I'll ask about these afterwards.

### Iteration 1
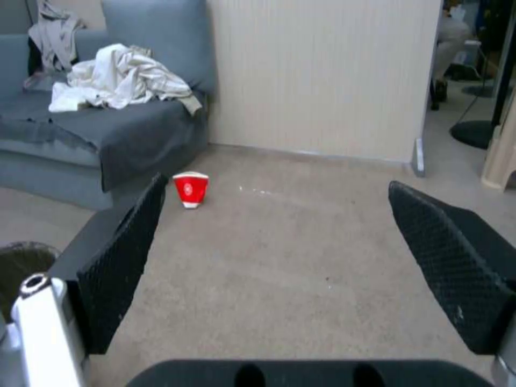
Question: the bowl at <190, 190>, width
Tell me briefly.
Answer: About 5.2 inches, judging by the image.


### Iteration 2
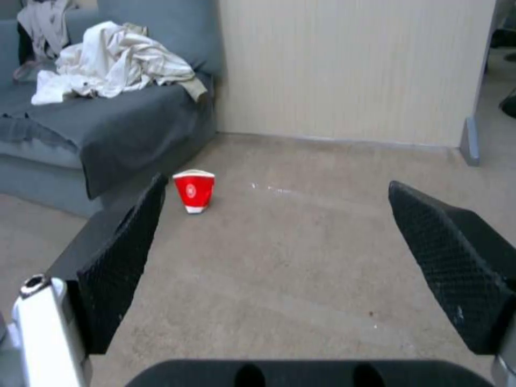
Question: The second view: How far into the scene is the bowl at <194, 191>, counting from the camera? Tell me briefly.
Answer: About 36.4 inches from the camera.

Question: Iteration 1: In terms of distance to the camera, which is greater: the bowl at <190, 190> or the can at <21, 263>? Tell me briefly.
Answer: The bowl is the more distant one.

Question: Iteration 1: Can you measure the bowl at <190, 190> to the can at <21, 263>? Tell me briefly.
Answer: The distance is about 25.4 inches.

